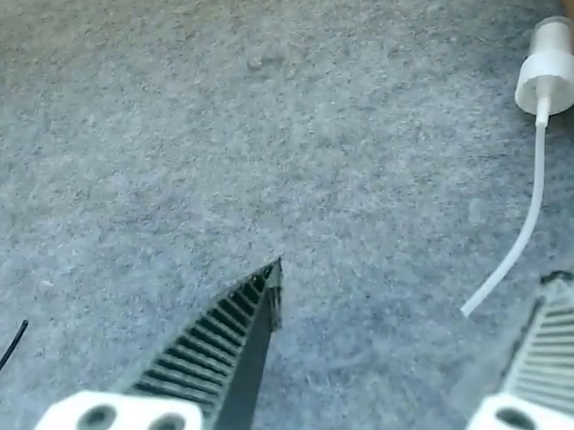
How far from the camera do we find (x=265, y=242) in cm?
19.9

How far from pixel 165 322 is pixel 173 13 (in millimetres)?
219

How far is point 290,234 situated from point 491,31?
144mm

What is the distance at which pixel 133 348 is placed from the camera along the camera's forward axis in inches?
7.63

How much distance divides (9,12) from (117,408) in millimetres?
422

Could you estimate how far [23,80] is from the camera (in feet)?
1.052

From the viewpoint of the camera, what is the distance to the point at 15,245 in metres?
0.245

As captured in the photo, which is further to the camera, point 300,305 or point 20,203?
point 20,203

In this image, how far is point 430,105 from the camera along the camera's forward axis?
0.684 feet

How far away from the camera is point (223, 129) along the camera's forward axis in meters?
0.240

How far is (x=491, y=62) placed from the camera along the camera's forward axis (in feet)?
0.689

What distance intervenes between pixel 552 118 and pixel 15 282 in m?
0.270

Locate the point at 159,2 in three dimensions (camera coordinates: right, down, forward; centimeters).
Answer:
(-9.2, -15.3, 31.8)

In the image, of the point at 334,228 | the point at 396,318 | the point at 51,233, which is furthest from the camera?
the point at 51,233

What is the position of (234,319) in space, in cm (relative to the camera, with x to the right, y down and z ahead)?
(-1.3, 2.5, 10.7)

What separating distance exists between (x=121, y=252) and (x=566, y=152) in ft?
0.675

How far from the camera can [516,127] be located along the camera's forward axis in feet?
0.624

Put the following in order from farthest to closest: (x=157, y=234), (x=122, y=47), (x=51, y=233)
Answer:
(x=122, y=47)
(x=51, y=233)
(x=157, y=234)

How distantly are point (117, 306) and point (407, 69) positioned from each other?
183mm

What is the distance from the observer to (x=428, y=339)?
0.528 feet

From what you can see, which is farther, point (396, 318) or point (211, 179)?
point (211, 179)

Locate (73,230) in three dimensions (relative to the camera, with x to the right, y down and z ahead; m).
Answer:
(-0.114, 0.008, 0.237)

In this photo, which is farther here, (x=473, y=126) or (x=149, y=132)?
(x=149, y=132)
